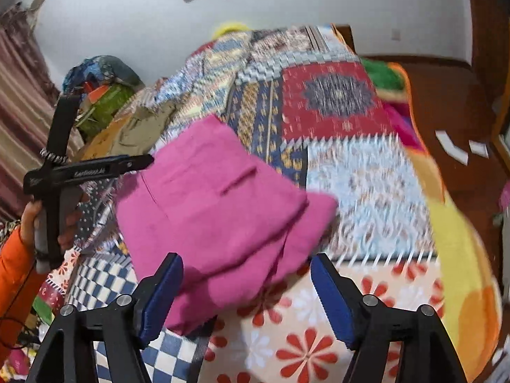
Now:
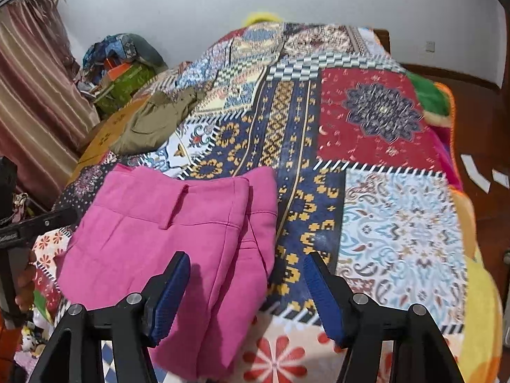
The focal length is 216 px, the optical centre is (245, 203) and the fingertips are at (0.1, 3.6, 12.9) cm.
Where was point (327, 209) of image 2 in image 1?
[293, 178]
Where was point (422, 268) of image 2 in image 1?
[381, 209]
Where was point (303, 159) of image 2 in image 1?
[271, 144]
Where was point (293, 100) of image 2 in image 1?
[259, 98]
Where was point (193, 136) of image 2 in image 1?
[177, 140]
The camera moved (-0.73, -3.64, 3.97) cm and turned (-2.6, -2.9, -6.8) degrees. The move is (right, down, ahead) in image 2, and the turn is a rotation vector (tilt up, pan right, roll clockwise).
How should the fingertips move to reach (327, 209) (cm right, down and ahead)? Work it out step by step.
Same point in image 1: (293, 178)
Lens distortion: small
With the camera's turn undone = (293, 178) rotated by (2.6, 2.9, 6.8) degrees = (308, 174)
Disparity in y = 174 - 209 = -35 px
Pixels from centre = 174 - 203 = -29 px
Depth = (focal length · move down - pixels from centre · move ahead) / disparity = (216 · (-3.64) - (-29) · 3.97) / (-35) = (-786.24 - (-115.13)) / (-35) = -671.11 / (-35) = 19.2 cm
Right of the camera ≈ 7.6 cm
Down from the camera ≈ 0.5 cm
From the fingertips = (right, down, depth) - fingertips = (7.6, 0.5, 19.2) - (0.1, 3.6, 12.9) = (7.5, -3.1, 6.3) cm
Between the fingers? no
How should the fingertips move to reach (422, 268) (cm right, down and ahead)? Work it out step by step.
Same point in image 1: (381, 209)
Lens distortion: too large to triangulate
Depth by eye ≈ 11.9 cm
Right of the camera ≈ 13.6 cm
Down from the camera ≈ 5.0 cm
From the fingertips = (right, down, depth) - fingertips = (13.6, 5.0, 11.9) - (0.1, 3.6, 12.9) = (13.5, 1.4, -1.0) cm
Between the fingers? no
